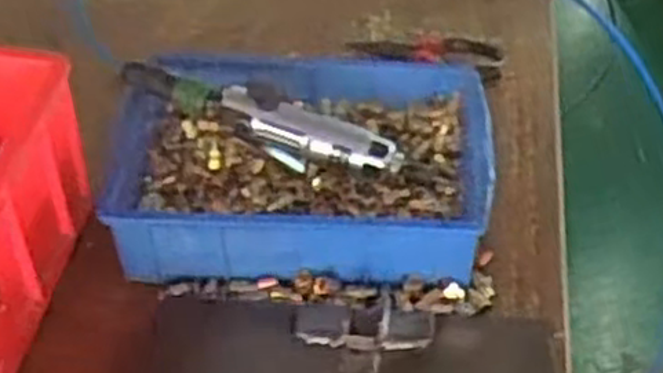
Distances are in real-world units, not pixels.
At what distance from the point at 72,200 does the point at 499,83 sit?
1.405ft

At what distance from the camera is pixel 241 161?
2.747ft

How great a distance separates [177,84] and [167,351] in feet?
0.752

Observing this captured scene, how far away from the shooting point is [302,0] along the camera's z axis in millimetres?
1149

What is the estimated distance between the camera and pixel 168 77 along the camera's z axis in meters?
0.831

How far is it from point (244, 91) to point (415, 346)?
255 millimetres

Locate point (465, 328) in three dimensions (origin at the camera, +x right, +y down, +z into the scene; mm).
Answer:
(101, 107, 731)

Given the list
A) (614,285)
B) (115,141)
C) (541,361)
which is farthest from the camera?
(614,285)

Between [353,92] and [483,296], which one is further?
[353,92]

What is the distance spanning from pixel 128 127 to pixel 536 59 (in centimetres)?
42.1

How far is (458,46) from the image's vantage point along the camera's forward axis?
3.338 ft

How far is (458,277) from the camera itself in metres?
0.754

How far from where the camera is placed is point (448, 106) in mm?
857

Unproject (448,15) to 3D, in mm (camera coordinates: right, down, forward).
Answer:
(126, -183, 1046)

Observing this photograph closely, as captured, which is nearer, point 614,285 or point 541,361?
point 541,361

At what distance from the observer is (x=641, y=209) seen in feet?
6.329

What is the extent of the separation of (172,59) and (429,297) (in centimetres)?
31.7

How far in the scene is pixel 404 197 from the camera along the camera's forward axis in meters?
0.801

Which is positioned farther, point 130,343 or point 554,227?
point 554,227

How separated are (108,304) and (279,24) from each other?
0.506 metres

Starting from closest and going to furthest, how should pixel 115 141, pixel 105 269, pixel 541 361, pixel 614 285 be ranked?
pixel 541 361 → pixel 105 269 → pixel 115 141 → pixel 614 285

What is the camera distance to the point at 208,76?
85.8 centimetres

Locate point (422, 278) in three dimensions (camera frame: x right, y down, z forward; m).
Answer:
(0.071, 0.072, 0.760)
